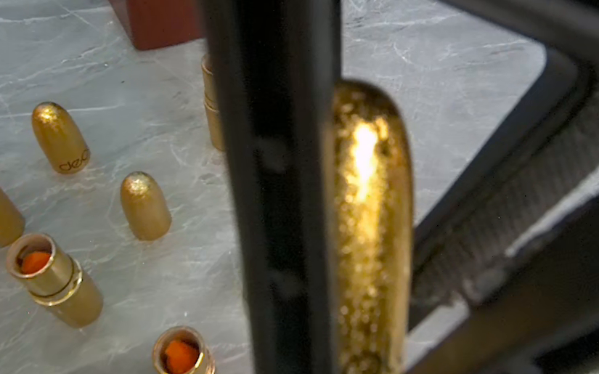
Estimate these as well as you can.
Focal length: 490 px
<question>From where this photo was taken, how far away is point (165, 169)? No need to be exact. Reply in plain English.</question>
<answer>Point (165, 169) sits about 27 centimeters away.</answer>
<question>From where this photo was taken, how far away is point (78, 133)? No need to be exact. Reply in plain English.</question>
<answer>Point (78, 133) sits about 25 centimeters away.</answer>
<question>From where this photo was taken, how far away is point (414, 371)? No need to be exact. Reply in plain English.</question>
<answer>Point (414, 371) sits about 6 centimeters away.</answer>
<question>From where this photo was taken, how far away is point (152, 88)? No need to be exact. Reply in plain English.</question>
<answer>Point (152, 88) sits about 29 centimeters away.</answer>
